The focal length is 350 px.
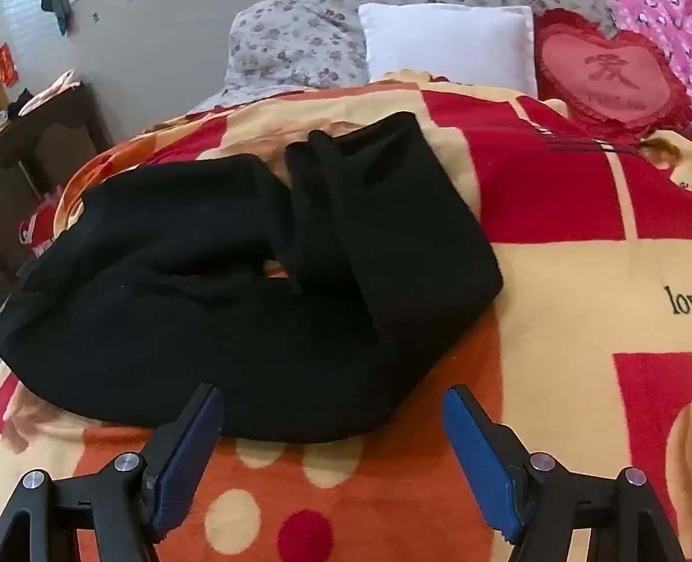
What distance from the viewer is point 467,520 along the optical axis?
132mm

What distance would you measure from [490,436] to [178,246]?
24.3 cm

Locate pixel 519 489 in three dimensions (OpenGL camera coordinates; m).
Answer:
(0.040, -0.047, -0.063)

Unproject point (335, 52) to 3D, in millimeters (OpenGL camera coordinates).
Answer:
(-18, 570, -749)

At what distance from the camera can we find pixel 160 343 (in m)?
0.204

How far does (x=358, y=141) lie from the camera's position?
25.7cm

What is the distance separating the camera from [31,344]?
20.7cm

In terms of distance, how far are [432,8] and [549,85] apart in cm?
33.4

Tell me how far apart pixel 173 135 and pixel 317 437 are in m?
0.403

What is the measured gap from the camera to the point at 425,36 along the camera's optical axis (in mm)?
648

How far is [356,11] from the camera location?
706mm

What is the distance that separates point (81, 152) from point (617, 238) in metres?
2.020

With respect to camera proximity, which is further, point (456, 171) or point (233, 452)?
point (456, 171)

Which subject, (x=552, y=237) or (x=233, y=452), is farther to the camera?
(x=552, y=237)

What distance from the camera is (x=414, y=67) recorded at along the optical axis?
645 millimetres

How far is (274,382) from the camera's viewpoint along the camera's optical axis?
0.179 meters

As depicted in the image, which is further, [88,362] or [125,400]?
[88,362]

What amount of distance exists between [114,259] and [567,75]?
3.091 feet

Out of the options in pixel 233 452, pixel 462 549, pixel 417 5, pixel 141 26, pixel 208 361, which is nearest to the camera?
pixel 462 549

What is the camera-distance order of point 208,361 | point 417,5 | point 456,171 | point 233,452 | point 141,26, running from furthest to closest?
point 141,26 → point 417,5 → point 456,171 → point 208,361 → point 233,452

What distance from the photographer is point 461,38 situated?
0.636 metres

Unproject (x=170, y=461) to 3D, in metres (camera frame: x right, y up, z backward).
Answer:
(-0.042, -0.043, -0.069)

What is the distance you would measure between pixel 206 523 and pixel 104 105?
5.843 ft
